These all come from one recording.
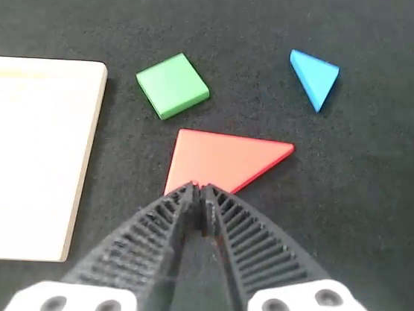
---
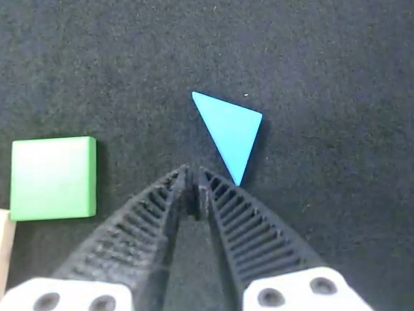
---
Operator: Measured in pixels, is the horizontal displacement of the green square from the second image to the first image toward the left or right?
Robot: Right.
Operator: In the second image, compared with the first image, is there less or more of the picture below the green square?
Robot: Less.
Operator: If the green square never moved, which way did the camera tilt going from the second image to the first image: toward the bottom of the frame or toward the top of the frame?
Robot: Toward the bottom of the frame.
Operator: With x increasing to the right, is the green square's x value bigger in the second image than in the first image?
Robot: No.
